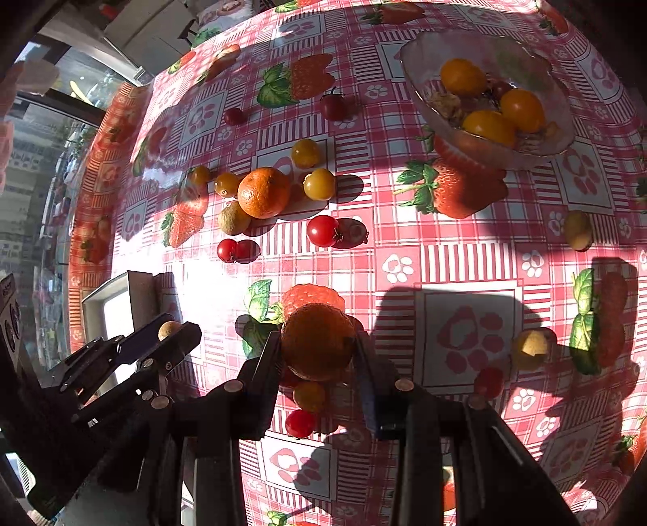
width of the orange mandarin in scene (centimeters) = 3
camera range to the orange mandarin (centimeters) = 10
